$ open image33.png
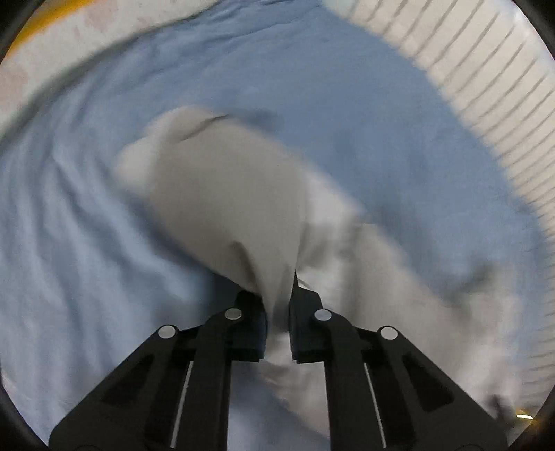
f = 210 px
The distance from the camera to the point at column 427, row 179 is 308 mm.
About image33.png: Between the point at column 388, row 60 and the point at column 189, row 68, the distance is 597 mm.
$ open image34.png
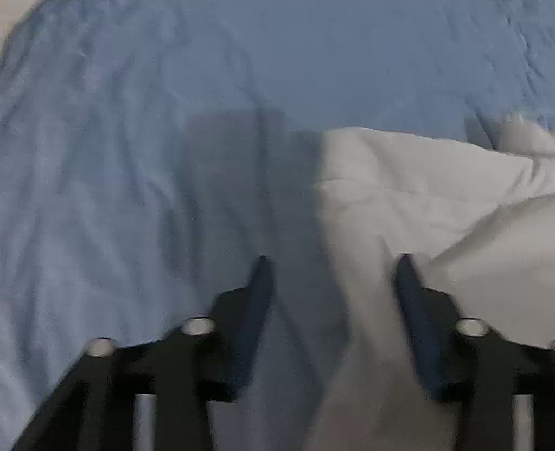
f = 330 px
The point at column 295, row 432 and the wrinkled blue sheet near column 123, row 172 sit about 277 mm from each other.
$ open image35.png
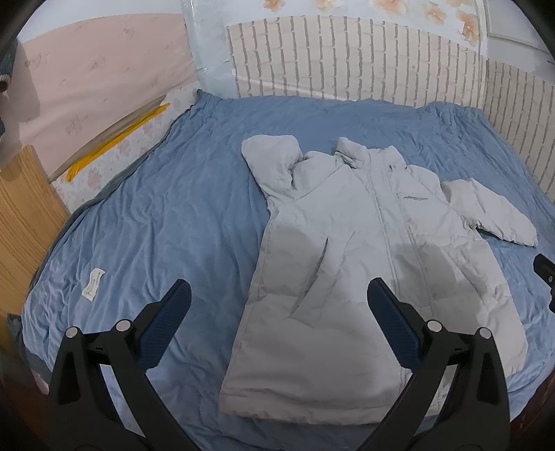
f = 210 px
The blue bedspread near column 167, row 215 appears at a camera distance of 545 mm.
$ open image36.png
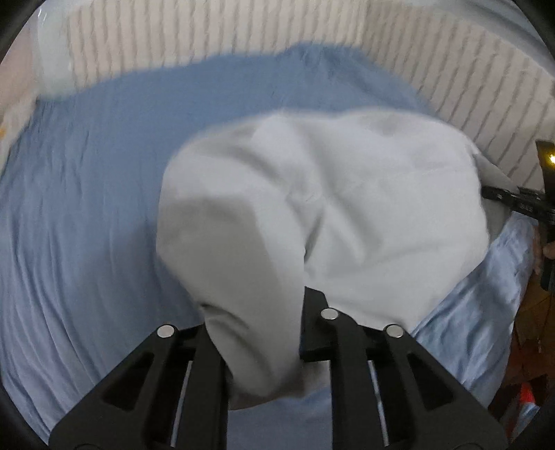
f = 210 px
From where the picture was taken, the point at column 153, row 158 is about 355 mm away.
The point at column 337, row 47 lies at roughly 935 mm from the camera.
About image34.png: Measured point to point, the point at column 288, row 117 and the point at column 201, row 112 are 93 mm apart.
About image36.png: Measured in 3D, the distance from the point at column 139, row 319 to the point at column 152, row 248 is 97 mm.
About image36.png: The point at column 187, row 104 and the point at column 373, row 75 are 830 mm apart.
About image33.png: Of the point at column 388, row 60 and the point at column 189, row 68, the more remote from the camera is the point at column 388, row 60.
